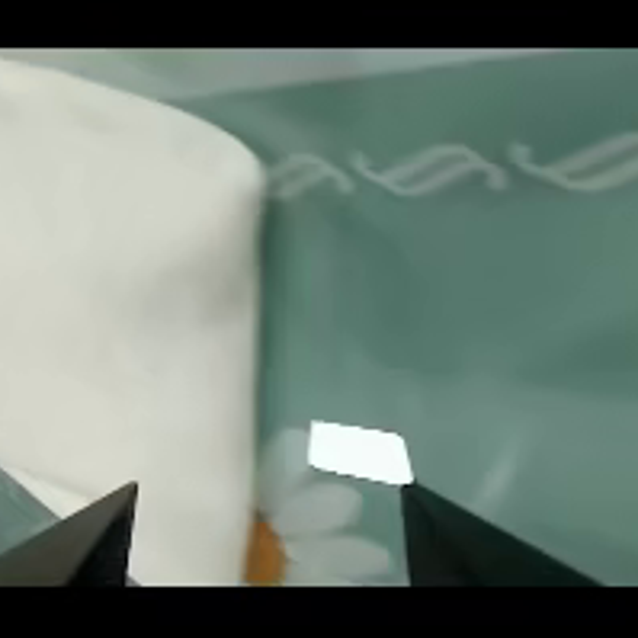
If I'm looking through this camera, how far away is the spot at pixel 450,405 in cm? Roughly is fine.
18 centimetres from the camera.

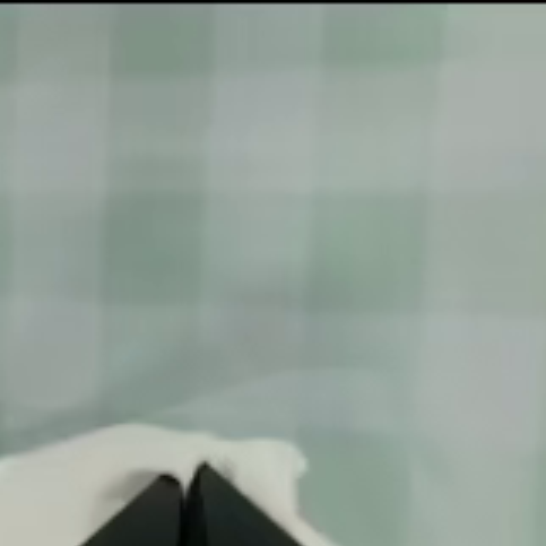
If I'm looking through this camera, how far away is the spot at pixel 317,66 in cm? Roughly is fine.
28 centimetres from the camera.

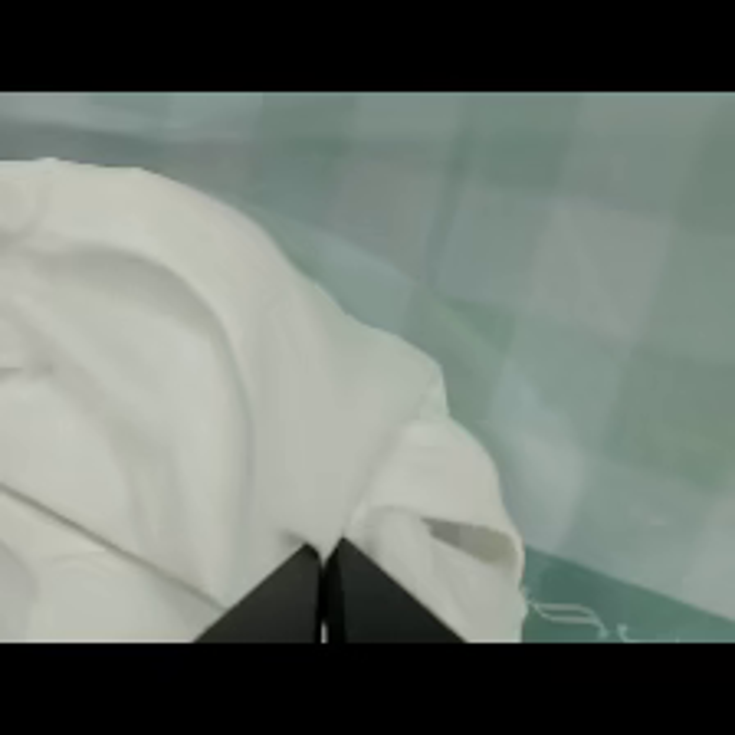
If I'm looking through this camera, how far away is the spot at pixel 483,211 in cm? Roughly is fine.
27 centimetres from the camera.

